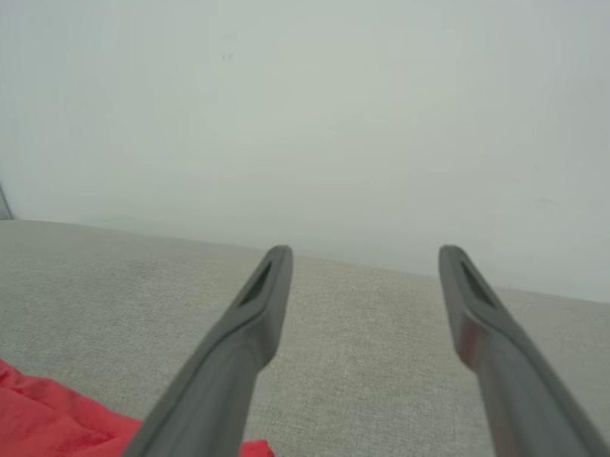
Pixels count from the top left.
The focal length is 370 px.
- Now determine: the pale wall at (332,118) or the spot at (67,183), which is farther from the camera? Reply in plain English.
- The spot at (67,183) is further.
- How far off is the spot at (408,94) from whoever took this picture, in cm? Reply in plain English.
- 56.4 cm or so.
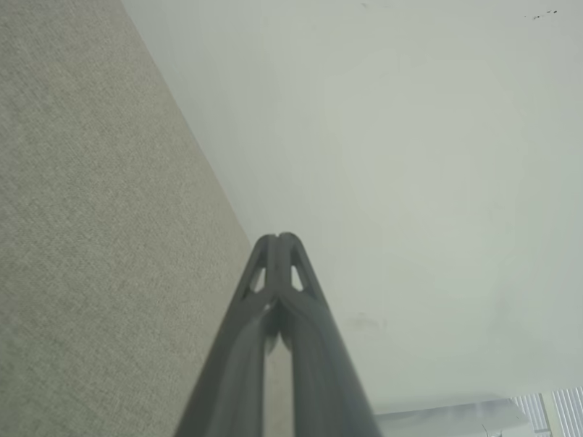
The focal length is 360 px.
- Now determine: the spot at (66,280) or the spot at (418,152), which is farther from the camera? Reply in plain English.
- The spot at (418,152) is further.
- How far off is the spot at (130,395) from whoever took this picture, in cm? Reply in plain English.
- 20.3 cm or so.
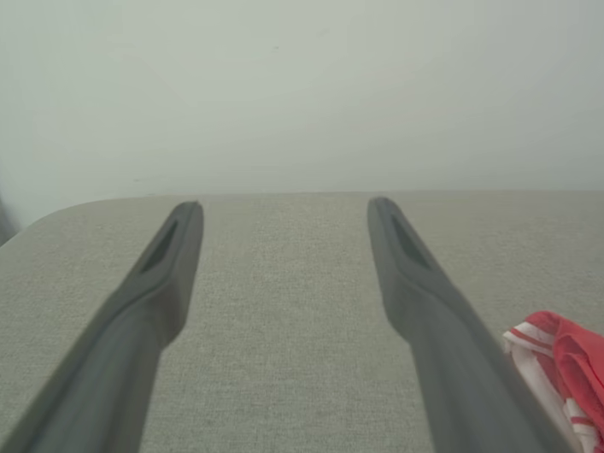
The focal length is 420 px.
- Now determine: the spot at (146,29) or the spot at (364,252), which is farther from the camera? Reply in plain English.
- The spot at (146,29) is further.
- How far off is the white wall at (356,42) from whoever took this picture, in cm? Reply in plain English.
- 62.6 cm or so.
